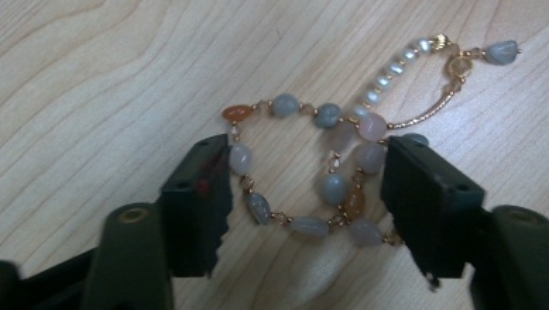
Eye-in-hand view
[request] In this picture, how far from the camera is the spot at x=69, y=181?
[reply] 11.1 cm
[request] Point to the table, then give the depth in centimetres.
[reply] x=86, y=65, 11.3 cm
